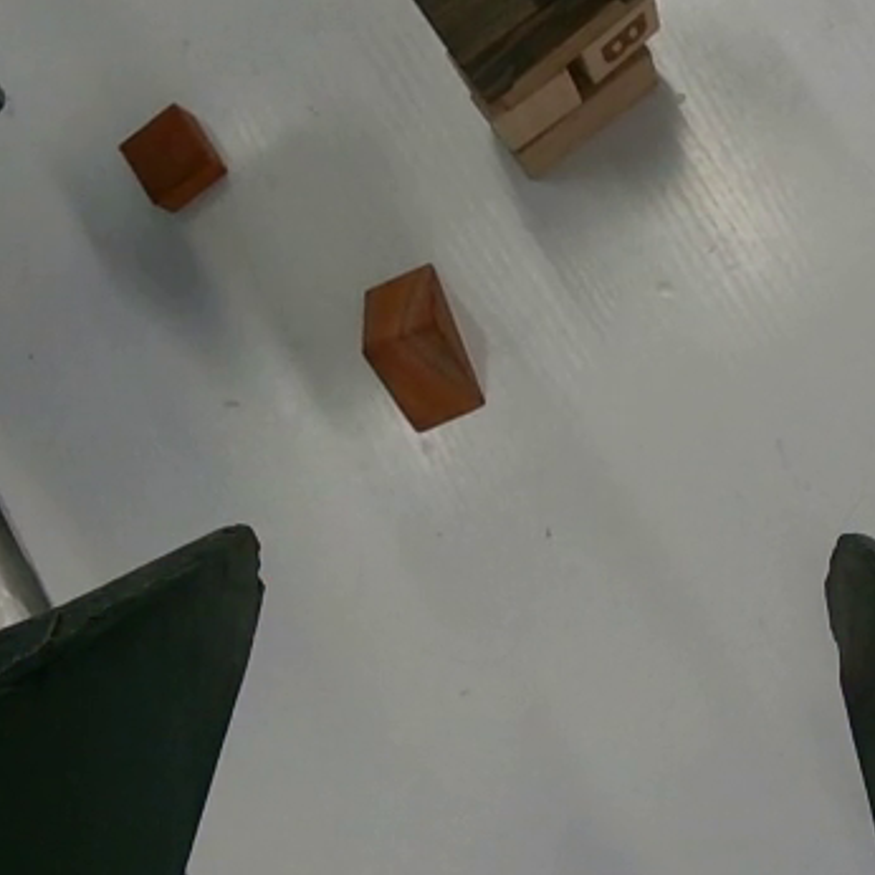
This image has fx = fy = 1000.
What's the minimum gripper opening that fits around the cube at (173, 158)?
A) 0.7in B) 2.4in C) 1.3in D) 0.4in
C
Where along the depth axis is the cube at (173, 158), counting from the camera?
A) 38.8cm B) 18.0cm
A
